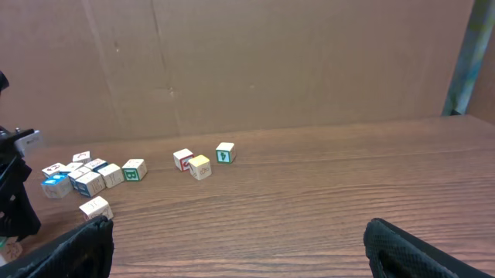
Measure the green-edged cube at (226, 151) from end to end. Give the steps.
True size: about 4.0 cm
Endpoints: (226, 143), (226, 163)
Size in the image = 163 - 143 = 20 px
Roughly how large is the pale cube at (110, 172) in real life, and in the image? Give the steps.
True size: about 3.7 cm
Endpoints: (107, 166), (116, 184)
Size in the image = sqrt((116 - 107)^2 + (184 - 166)^2) = 20 px
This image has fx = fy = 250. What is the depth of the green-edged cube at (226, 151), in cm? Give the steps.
Depth = focal length * true size / size in the image = 250 * 4.0 / 20 = 50.0 cm
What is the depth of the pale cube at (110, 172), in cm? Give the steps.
Depth = focal length * true size / size in the image = 250 * 3.7 / 20 = 46.2 cm
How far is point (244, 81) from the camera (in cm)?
58.5
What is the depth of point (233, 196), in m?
0.405
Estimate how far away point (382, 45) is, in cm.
54.9
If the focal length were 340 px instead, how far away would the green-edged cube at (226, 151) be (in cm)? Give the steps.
Depth = focal length * true size / size in the image = 340 * 4.0 / 20 = 68.0 cm
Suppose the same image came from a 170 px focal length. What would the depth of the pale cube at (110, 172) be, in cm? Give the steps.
Depth = focal length * true size / size in the image = 170 * 3.7 / 20 = 31.4 cm
